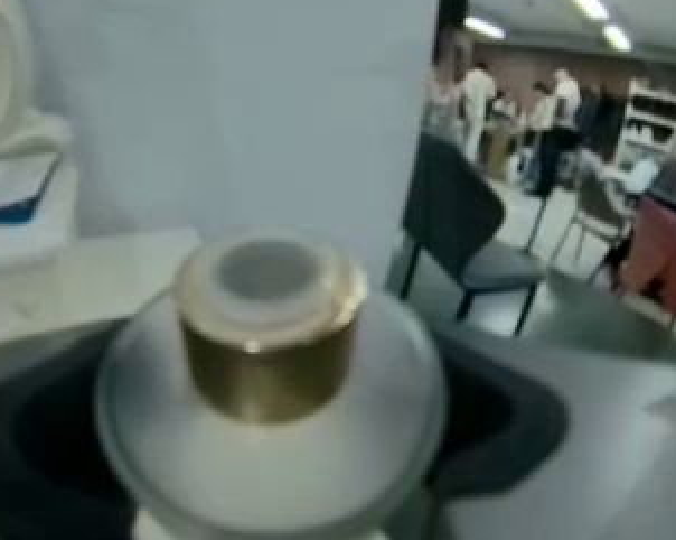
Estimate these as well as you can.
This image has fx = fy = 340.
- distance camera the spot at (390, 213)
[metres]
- 0.613 m
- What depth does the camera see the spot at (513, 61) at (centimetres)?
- 429.5 cm
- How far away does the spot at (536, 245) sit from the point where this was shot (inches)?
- 117.0 in
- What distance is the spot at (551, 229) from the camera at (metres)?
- 3.048 m
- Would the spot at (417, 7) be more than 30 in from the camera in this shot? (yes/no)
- No
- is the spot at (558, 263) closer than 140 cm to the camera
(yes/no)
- No
